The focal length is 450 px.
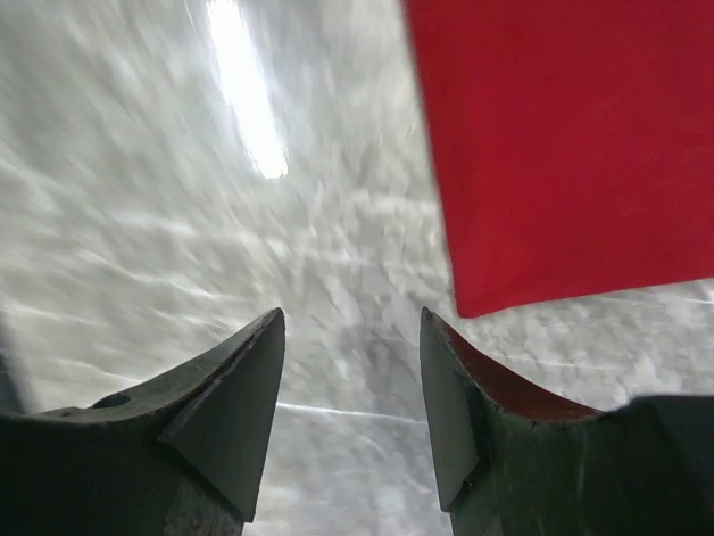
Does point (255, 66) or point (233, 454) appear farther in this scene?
point (255, 66)

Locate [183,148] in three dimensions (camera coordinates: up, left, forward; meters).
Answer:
(0.055, 0.080, 0.207)

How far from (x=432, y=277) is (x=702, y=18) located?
0.15m

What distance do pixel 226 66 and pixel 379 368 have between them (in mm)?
156

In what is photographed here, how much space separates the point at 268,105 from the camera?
0.20m

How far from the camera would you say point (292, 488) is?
0.772ft

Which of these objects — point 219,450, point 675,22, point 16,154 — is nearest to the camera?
point 219,450

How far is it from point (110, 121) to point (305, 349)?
5.55 inches

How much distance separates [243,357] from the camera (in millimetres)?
102

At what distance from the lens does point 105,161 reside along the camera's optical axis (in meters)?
0.21

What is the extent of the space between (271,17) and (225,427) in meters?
0.17

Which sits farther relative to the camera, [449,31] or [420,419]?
[420,419]

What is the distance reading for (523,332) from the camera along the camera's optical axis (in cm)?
20.7

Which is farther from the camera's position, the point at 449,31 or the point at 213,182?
the point at 213,182

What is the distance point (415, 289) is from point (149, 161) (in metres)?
0.14

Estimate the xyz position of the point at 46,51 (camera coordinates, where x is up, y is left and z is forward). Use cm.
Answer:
(9.9, 14.3, 20.5)

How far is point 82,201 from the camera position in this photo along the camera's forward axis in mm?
217

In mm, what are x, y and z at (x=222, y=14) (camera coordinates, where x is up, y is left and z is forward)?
(111, 59, 194)

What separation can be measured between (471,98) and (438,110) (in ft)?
0.05

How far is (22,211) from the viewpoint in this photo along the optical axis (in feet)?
0.72

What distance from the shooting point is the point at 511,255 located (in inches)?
7.78

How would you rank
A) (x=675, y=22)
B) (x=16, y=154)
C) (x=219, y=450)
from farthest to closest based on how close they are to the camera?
(x=16, y=154) > (x=675, y=22) > (x=219, y=450)

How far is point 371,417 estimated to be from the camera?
0.732 feet
